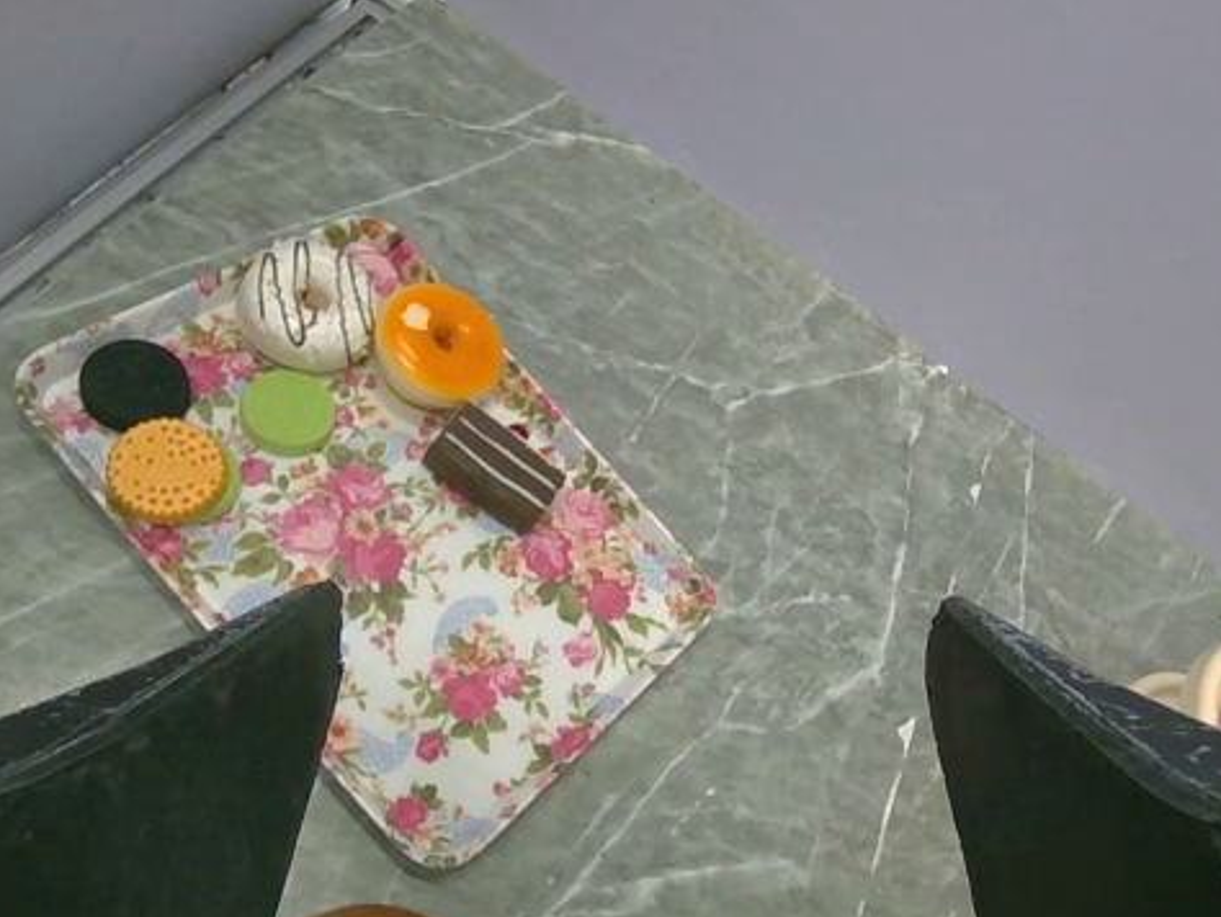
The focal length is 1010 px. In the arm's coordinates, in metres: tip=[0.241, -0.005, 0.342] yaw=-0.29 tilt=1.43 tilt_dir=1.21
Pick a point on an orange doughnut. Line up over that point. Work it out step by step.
Orange doughnut: at (436, 333)
Spot straight below the gripper: (279, 902)
Error right in the picture ≈ 0.018 m
Error up in the picture ≈ 0.276 m
Picture right, in the arm's axes = (cos(yaw), sin(yaw)) = (cos(-0.29), sin(-0.29)) = (0.958, -0.286)
Picture up, in the arm's axes = (-sin(yaw), cos(yaw)) = (0.286, 0.958)
Move = error right × picture right + error up × picture up = 0.018 × (0.958, -0.286) + 0.276 × (0.286, 0.958) = (0.096, 0.259) m
Goal = tip + move = (0.241, -0.005) + (0.096, 0.259) = (0.337, 0.254) m
Distance to move = √(0.096² + 0.259²) = 0.276 m
Lined up to begin with (within 0.02 m)? 0.276 ≥ 0.02, so no
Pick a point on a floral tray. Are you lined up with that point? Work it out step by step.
Floral tray: at (501, 645)
Spot straight below the gripper: (279, 902)
Error right in the picture ≈ 0.079 m
Error up in the picture ≈ 0.125 m
Picture right, in the arm's axes = (cos(yaw), sin(yaw)) = (cos(-0.29), sin(-0.29)) = (0.958, -0.286)
Picture up, in the arm's axes = (-sin(yaw), cos(yaw)) = (0.286, 0.958)
Move = error right × picture right + error up × picture up = 0.079 × (0.958, -0.286) + 0.125 × (0.286, 0.958) = (0.111, 0.097) m
Goal = tip + move = (0.241, -0.005) + (0.111, 0.097) = (0.352, 0.092) m
Distance to move = √(0.111² + 0.097²) = 0.147 m
Lined up (within 0.02 m)? 0.147 ≥ 0.02, so no
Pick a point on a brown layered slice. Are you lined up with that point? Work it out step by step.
Brown layered slice: at (477, 457)
Spot straight below the gripper: (279, 902)
Error right in the picture ≈ 0.048 m
Error up in the picture ≈ 0.210 m
Picture right, in the arm's axes = (cos(yaw), sin(yaw)) = (cos(-0.29), sin(-0.29)) = (0.958, -0.286)
Picture up, in the arm's axes = (-sin(yaw), cos(yaw)) = (0.286, 0.958)
Move = error right × picture right + error up × picture up = 0.048 × (0.958, -0.286) + 0.210 × (0.286, 0.958) = (0.106, 0.187) m
Goal = tip + move = (0.241, -0.005) + (0.106, 0.187) = (0.347, 0.182) m
Distance to move = √(0.106² + 0.187²) = 0.215 m
Lined up (within 0.02 m)? 0.215 ≥ 0.02, so no
